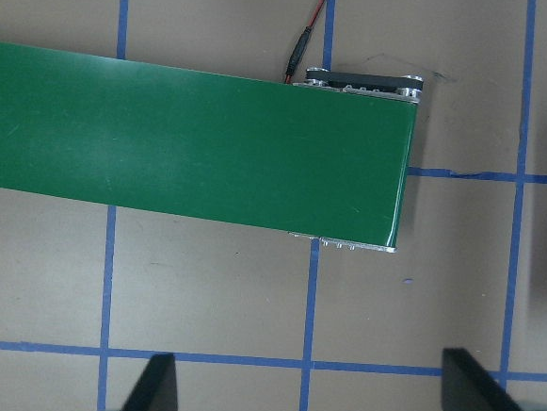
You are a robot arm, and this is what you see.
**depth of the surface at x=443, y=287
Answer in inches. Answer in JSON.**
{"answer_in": 20.7}

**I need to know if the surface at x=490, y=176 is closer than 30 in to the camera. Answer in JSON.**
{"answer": true}

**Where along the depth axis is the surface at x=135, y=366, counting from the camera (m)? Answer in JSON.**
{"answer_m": 0.533}

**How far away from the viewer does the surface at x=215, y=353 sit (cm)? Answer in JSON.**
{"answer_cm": 53.2}

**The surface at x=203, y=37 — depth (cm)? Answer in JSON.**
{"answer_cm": 51.1}

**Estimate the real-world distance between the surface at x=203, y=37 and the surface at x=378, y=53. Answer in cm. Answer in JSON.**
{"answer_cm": 20.7}

